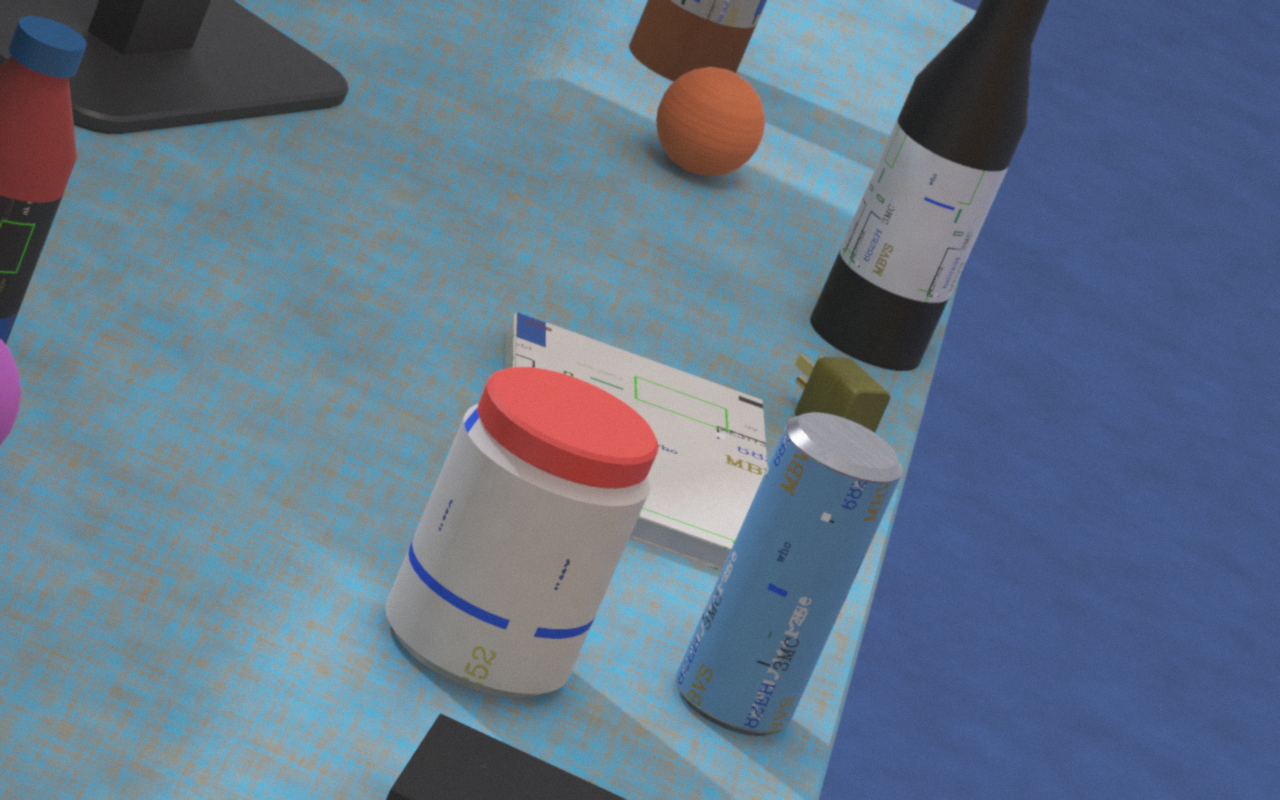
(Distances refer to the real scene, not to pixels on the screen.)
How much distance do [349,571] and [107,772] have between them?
267mm

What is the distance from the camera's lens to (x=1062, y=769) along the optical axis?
4.75 metres

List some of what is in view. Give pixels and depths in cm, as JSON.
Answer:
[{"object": "ball", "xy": [710, 121], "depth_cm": 311.3}, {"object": "can", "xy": [788, 574], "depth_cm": 252.3}]

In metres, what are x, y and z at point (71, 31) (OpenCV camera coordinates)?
(-0.239, -0.155, 2.524)

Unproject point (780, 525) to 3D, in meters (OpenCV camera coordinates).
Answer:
(0.059, 0.053, 2.519)

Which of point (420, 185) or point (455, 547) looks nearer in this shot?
point (455, 547)

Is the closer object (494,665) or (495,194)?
(494,665)

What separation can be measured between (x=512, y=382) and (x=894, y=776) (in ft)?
7.12

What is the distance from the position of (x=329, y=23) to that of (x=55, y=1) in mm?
199

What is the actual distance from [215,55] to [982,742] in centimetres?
185.5

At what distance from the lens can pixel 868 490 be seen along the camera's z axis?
8.235 feet

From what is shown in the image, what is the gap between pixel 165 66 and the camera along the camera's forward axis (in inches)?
116.74

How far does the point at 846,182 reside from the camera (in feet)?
10.59

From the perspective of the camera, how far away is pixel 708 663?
2.55 m

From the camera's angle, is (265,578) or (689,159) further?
(689,159)

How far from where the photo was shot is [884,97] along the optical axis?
132.95 inches

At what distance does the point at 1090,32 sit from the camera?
6.51 metres

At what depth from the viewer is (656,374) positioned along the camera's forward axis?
2847 millimetres
